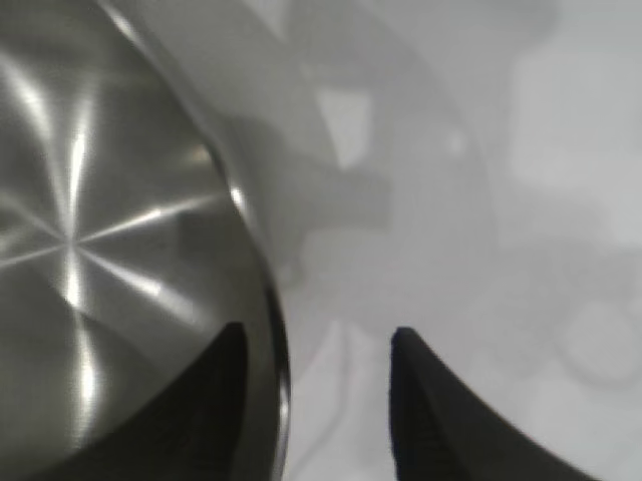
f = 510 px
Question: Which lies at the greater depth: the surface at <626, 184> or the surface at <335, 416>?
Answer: The surface at <335, 416>

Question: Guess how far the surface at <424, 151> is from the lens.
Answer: 17.1 cm

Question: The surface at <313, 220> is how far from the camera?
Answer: 18.3 cm

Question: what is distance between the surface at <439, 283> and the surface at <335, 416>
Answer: 6.7 cm

